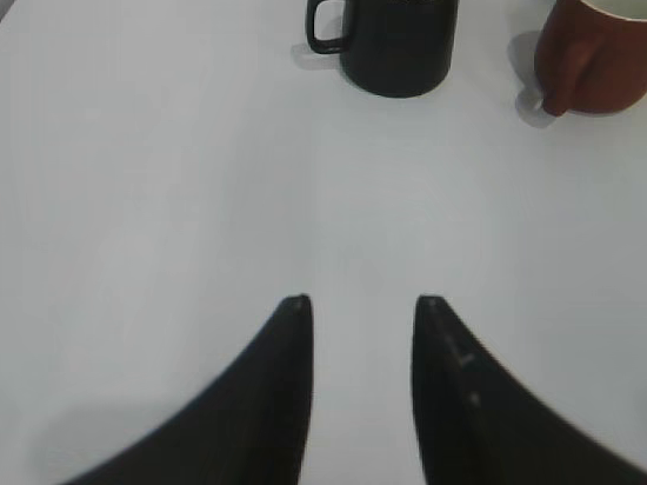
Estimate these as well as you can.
In the left-right direction, the cup @ (394, 46) is displaced from the claw by 3 centimetres right.
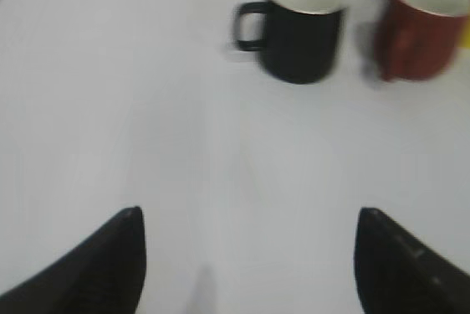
In the left-right direction, the cup @ (305, 0) is displaced from the claw by 6 centimetres right.
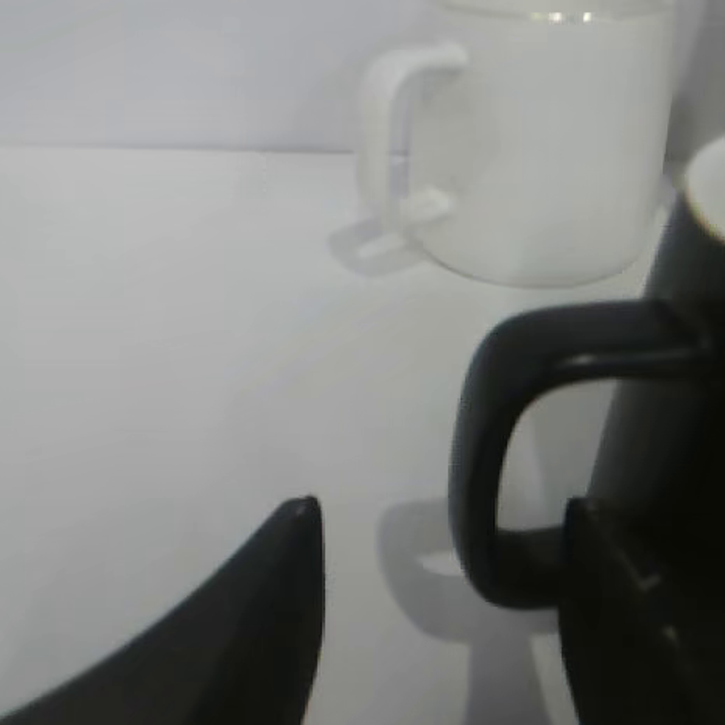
In the left-right direction, the cup @ (539, 112) is displaced from the claw by 3 centimetres right.
